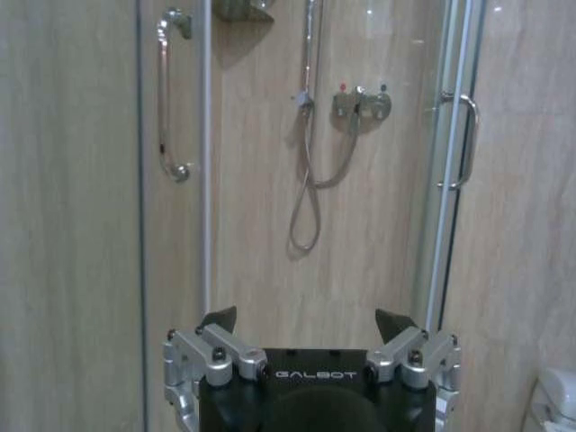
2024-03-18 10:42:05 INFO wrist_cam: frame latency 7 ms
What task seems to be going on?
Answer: The robot seems to be facing a shower with its gripper open, but no clear task is under way yet.
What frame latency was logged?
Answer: The logged frame latency was 7 ms.
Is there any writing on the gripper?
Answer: Yes, there is a brand name on the gripper.
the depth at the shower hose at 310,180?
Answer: Estimated at 115.8 cm.
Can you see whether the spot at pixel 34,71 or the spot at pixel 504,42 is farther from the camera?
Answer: The farther one is the spot at pixel 504,42.
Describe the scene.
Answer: A black and silver robot gripper points toward a shower area with beige, wood-grain-like walls. A metal hose hangs in a loop beside a wall-mounted mixer with red and blue markings. Glass panels with metal handles stand on either side.
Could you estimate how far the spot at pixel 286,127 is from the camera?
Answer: Roughly 116.6 cm from the viewpoint.
